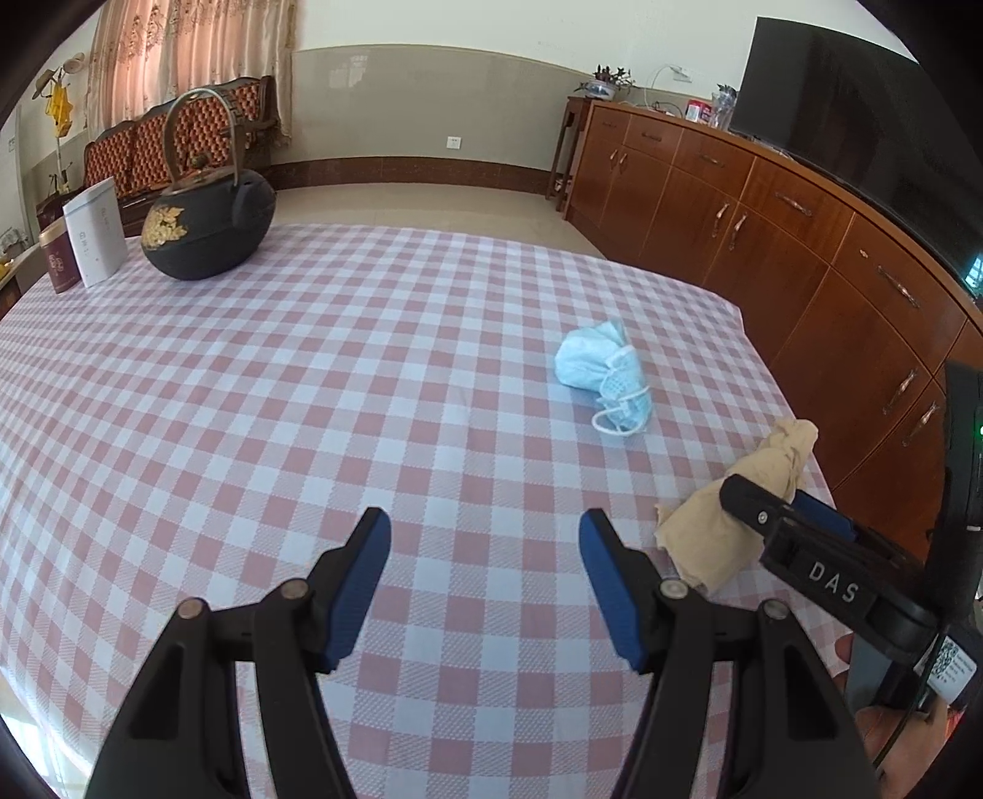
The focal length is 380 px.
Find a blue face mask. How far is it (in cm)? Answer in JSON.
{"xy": [595, 359], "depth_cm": 20.3}
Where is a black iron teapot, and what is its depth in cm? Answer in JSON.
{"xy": [209, 220], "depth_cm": 22.2}
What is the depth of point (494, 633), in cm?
12.7
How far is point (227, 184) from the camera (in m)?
0.221
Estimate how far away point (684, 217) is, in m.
1.044
